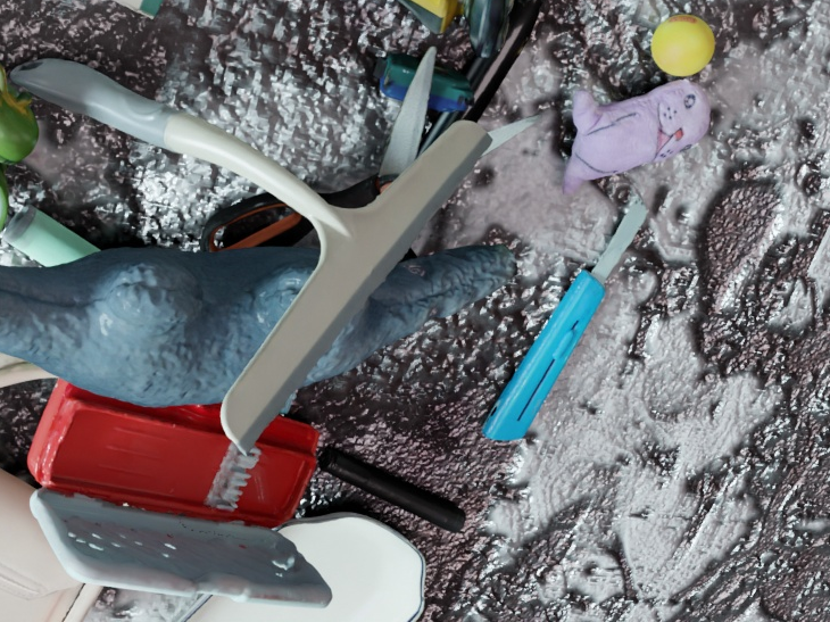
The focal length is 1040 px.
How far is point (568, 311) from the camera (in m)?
0.754
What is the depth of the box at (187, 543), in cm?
63.8
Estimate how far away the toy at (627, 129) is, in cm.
69.8
